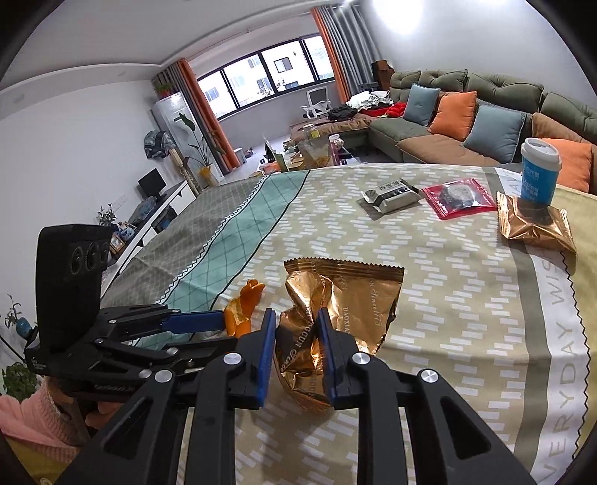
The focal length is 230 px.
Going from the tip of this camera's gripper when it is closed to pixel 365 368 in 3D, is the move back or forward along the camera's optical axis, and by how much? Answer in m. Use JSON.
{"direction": "back", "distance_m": 0.059}

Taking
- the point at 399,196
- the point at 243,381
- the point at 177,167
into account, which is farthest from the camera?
the point at 177,167

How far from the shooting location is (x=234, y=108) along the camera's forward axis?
377.4 centimetres

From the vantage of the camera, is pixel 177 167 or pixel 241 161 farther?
pixel 241 161

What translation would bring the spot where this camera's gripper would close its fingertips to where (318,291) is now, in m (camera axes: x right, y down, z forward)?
(0.012, -0.017, 0.001)

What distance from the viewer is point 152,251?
0.36 m

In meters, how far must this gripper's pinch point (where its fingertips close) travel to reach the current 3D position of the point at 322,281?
0.03

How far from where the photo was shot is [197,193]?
2946mm

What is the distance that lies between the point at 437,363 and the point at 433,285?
0.06 metres

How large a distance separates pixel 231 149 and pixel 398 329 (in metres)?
3.83

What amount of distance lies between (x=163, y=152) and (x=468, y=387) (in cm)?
344.0

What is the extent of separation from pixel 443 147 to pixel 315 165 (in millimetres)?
797

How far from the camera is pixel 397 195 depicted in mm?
230

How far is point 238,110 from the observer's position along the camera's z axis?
3763mm

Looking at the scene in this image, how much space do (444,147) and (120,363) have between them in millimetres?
1541

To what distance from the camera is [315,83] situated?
3378mm

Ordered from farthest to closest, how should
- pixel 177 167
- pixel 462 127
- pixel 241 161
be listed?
1. pixel 241 161
2. pixel 177 167
3. pixel 462 127

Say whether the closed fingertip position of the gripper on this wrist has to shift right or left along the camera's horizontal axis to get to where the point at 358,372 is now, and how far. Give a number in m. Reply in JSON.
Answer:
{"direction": "right", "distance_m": 0.021}

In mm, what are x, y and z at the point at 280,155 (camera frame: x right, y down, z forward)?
(-79, -550, 1155)

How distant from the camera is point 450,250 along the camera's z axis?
6.46 inches

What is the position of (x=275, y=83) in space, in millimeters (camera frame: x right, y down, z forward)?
(-366, -3348, 3473)

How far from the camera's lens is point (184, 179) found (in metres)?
2.89

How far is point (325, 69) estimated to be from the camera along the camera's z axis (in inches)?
126.33

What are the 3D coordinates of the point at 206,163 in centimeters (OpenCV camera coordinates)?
(-131.8, -139.1, 304.8)

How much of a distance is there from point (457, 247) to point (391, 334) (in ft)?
0.33

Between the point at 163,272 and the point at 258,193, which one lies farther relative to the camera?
the point at 258,193
